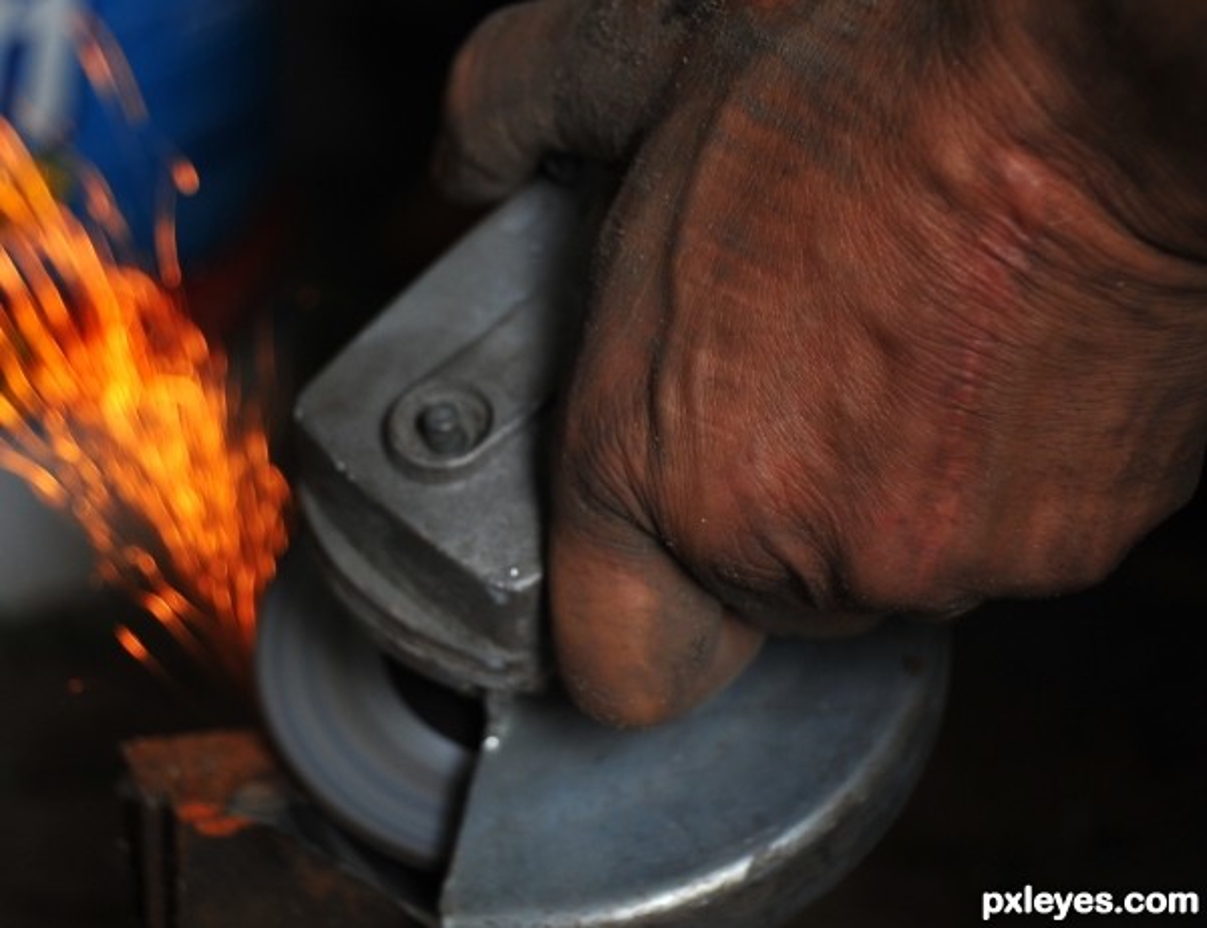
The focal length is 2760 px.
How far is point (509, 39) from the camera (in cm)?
40.5
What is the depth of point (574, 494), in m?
0.373
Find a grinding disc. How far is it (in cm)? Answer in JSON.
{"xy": [353, 723], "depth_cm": 44.5}
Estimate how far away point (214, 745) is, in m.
0.458
